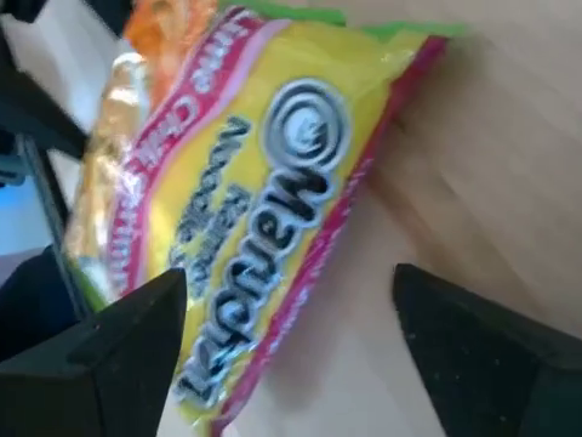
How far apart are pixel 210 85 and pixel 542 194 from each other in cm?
8.2

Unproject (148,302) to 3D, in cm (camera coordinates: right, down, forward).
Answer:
(-2.9, 1.7, 7.7)

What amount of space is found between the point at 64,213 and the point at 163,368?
0.626 feet

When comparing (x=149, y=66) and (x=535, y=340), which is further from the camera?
(x=149, y=66)

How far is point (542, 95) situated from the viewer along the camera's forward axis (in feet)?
0.267

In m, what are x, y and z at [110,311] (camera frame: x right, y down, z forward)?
(-0.035, 0.018, 0.073)

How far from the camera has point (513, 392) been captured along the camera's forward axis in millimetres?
70

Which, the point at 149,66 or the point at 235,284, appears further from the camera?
the point at 149,66

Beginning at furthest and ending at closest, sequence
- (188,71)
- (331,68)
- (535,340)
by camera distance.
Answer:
(188,71) > (331,68) > (535,340)

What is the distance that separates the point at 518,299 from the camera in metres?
0.086

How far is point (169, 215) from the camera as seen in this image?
11.5 centimetres

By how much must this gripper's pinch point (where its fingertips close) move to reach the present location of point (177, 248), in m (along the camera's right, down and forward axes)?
(-0.034, -0.010, 0.004)

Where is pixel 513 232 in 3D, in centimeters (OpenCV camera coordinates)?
(4.6, 0.3, 8.6)

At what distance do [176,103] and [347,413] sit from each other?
102 mm

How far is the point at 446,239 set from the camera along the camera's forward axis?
3.69 inches

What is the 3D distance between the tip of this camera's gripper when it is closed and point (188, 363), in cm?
3.8

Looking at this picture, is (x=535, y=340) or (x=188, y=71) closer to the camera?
(x=535, y=340)

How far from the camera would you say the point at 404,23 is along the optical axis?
3.72 inches

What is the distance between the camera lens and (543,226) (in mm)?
82

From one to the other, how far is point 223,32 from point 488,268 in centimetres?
8.7

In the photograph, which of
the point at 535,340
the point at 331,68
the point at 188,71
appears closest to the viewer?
the point at 535,340

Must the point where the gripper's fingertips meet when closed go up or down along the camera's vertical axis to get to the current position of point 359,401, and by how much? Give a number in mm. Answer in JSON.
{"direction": "down", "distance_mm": 32}

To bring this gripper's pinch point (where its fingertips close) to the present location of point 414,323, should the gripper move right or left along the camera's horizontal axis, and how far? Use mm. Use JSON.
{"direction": "right", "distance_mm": 30}

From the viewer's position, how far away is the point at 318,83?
9.0cm

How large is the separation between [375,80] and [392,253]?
4.2cm

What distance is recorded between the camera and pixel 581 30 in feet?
0.254
